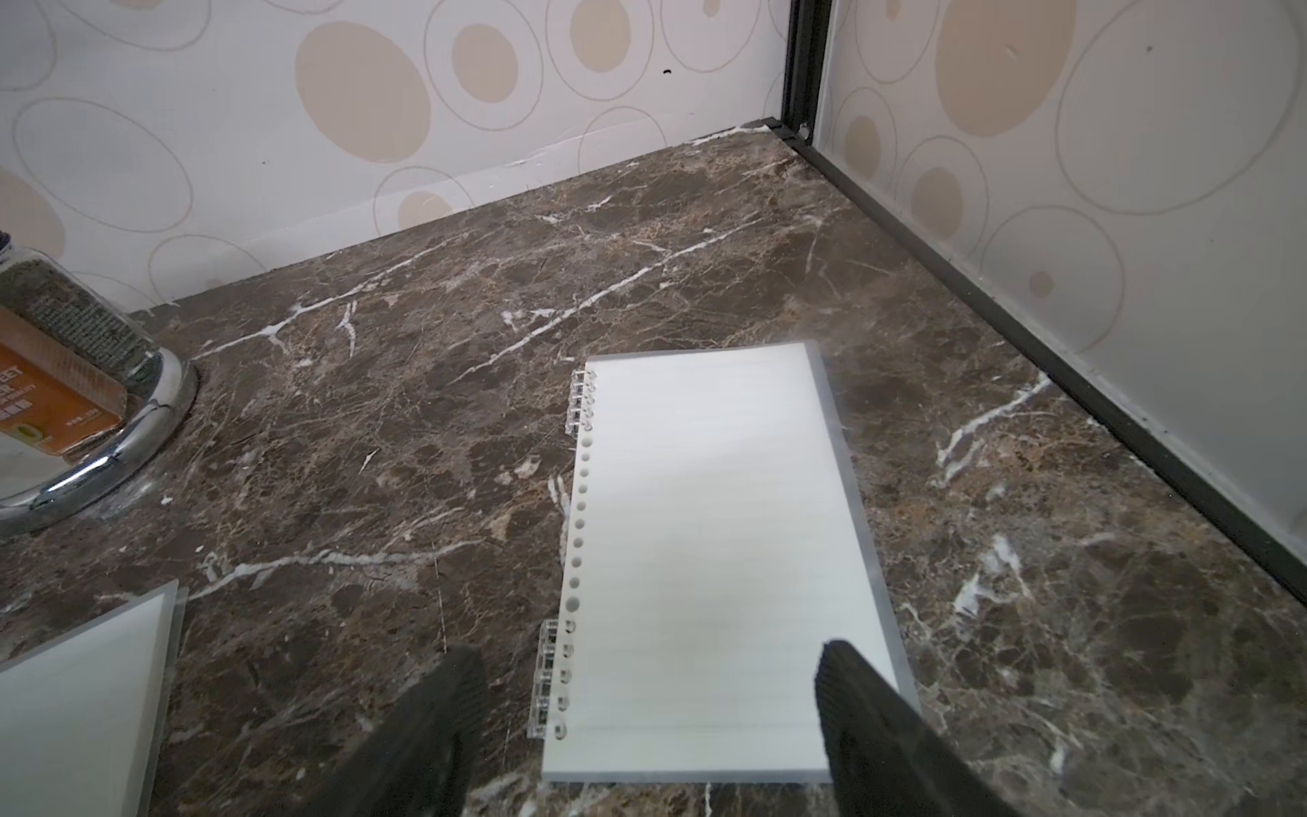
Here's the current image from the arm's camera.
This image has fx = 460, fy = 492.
How wide must the gripper open to fit around the small notebook @ [719, 568]?
Answer:
About 15.1 cm.
how far away is the small notebook @ [719, 568] from the camera in this shot
Answer:
About 22.2 cm.
